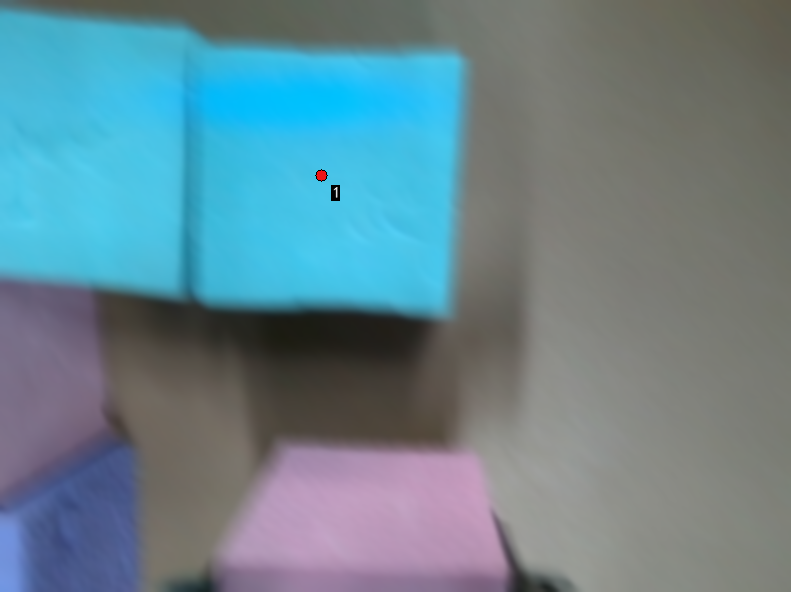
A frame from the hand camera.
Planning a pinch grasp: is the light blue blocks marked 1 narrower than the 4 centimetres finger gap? No
